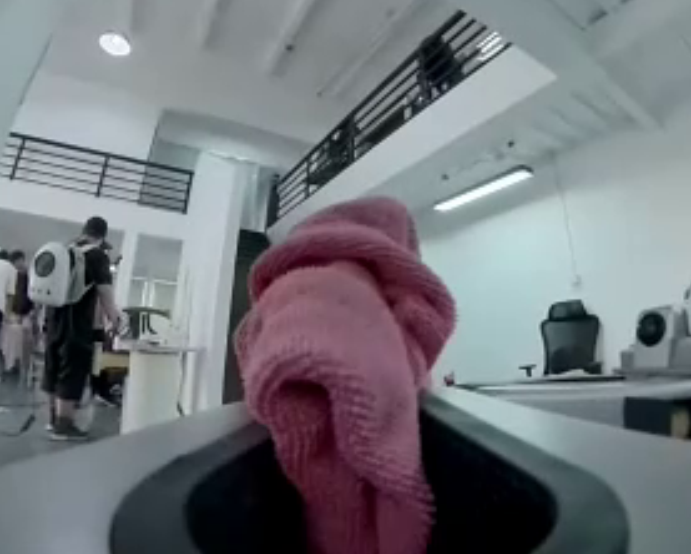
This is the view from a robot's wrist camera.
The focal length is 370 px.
[request] Please tell me the depth of the point at (x=540, y=330) as seen from the camera. Roughly is fine.
[reply] About 3.4 meters from the camera.
[request] What's the range from the camera to the point at (x=68, y=185)? Roughly is fine.
[reply] Depth: 5.6 meters.
[request] How far back from the lens is the point at (x=111, y=320)? Roughly is fine.
[reply] The camera is 2.6 meters from the point at (x=111, y=320).
[request] quick check: the point at (x=218, y=113) or the point at (x=437, y=243) closer to cam?
[reply] The point at (x=437, y=243) is closer.
[request] What distance is the point at (x=475, y=91) from the camera at? Roughly is fine.
[reply] Roughly 2.5 meters from the viewpoint.
[request] What's the depth to the point at (x=497, y=335)? Roughly is fine.
[reply] About 3.8 meters.
